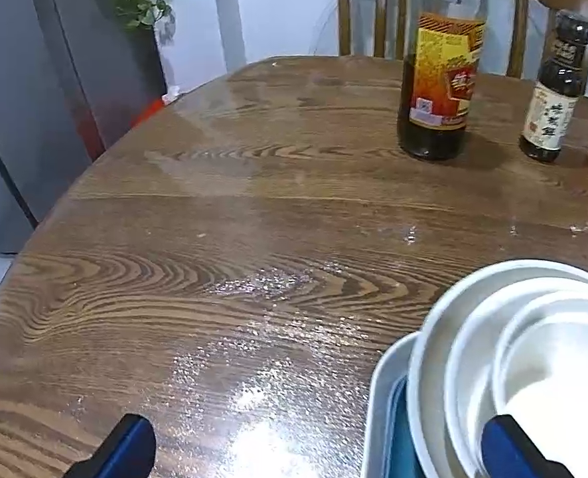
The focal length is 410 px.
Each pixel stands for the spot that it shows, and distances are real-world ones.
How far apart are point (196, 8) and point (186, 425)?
4.131ft

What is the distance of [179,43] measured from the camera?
1.208 meters

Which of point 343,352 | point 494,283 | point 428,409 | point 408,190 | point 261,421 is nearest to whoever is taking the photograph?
point 428,409

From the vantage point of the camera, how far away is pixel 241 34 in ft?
4.302

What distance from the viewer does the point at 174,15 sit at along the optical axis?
1.130 meters

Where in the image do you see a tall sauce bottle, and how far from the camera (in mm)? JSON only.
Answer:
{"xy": [442, 43], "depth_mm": 270}

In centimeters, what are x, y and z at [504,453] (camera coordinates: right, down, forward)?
(5.4, 5.4, 8.3)

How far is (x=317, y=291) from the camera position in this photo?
0.854 feet

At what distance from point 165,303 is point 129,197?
13.8 cm

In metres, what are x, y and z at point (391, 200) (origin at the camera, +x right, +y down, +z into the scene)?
(0.077, -0.032, 0.318)

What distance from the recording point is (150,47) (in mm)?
1221

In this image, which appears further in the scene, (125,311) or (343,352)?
(125,311)

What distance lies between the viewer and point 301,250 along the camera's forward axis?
0.287m

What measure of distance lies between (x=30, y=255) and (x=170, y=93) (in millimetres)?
1113

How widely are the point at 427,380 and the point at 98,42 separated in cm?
121.3

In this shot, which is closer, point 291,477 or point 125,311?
point 291,477

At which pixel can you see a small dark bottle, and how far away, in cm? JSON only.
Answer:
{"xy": [553, 89], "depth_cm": 30.0}

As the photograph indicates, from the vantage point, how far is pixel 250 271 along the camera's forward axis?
276 millimetres

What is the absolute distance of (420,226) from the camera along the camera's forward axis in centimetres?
29.6

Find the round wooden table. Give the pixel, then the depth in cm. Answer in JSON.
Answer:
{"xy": [223, 241], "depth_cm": 30.0}
